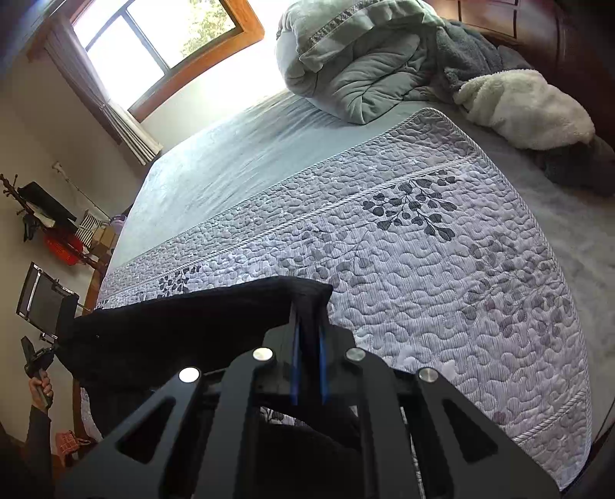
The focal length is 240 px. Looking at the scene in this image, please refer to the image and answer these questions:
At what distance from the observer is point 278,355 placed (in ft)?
0.265

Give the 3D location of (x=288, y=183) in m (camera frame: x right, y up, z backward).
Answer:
(-0.053, 0.172, -0.576)

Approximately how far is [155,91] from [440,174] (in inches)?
85.21

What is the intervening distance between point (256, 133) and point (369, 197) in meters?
0.665

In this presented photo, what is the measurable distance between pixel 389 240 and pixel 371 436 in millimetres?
353

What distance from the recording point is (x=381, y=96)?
1.821 ft

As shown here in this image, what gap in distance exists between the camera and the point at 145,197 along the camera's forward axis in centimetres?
106.7

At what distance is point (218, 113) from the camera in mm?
1608

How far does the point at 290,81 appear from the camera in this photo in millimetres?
587

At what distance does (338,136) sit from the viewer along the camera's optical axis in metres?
0.599

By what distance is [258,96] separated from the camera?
1.546 meters

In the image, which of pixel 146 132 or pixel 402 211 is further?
pixel 146 132

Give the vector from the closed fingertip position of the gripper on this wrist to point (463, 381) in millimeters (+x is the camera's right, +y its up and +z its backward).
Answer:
(193, -127, -87)

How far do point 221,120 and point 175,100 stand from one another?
79.2 cm

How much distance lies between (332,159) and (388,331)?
0.419 meters

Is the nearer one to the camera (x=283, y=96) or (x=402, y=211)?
(x=402, y=211)

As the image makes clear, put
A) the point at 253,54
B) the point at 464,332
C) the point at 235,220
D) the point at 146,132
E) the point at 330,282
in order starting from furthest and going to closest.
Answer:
the point at 146,132 → the point at 253,54 → the point at 235,220 → the point at 330,282 → the point at 464,332

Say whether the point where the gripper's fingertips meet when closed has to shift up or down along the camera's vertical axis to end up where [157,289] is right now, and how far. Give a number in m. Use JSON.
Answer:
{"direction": "down", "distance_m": 0.076}

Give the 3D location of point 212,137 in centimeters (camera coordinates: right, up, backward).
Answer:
(-51.8, 61.7, -108.6)

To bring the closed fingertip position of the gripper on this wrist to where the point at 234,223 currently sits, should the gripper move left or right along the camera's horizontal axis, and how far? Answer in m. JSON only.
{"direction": "left", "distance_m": 0.196}

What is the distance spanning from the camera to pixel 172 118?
5.074ft

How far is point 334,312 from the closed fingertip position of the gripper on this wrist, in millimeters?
228

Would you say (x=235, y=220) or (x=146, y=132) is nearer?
(x=235, y=220)

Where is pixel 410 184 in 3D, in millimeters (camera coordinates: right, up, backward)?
(193, 129, -407)

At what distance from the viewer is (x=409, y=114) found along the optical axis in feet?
1.714

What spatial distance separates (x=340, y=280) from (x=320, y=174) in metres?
0.280

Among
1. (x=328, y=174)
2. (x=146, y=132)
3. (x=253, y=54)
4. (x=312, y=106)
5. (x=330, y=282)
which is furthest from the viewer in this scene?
(x=146, y=132)
